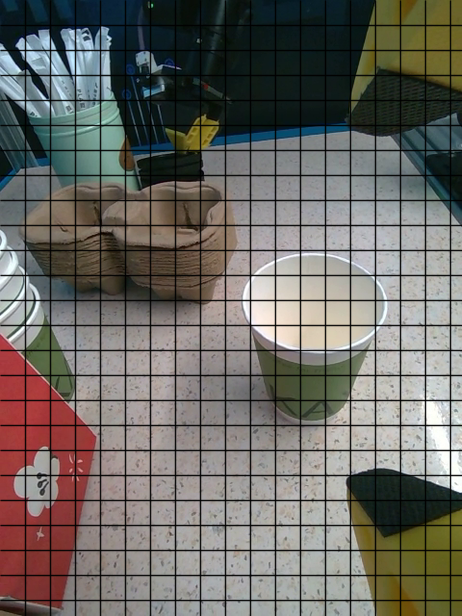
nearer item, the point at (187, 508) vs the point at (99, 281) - The point at (187, 508).
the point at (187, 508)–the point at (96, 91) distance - 47 centimeters.
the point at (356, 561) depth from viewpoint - 22 centimeters.
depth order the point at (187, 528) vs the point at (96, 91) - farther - The point at (96, 91).
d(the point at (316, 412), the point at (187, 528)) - 12 centimeters.
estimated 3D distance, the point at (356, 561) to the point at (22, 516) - 19 centimeters.
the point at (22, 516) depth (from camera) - 20 centimeters.
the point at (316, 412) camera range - 27 centimeters.
